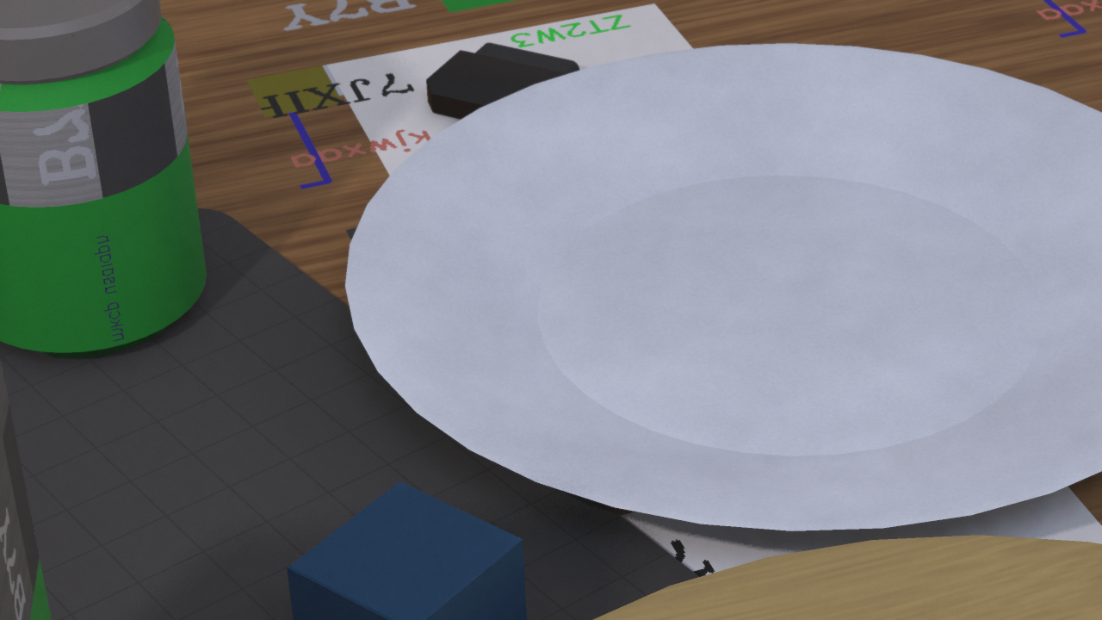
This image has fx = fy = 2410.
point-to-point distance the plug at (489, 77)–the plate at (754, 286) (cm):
13
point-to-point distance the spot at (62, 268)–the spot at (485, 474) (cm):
12
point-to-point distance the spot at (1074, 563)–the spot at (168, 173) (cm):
24
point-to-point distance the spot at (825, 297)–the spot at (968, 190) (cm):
6
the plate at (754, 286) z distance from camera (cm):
64
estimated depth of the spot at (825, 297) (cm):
63
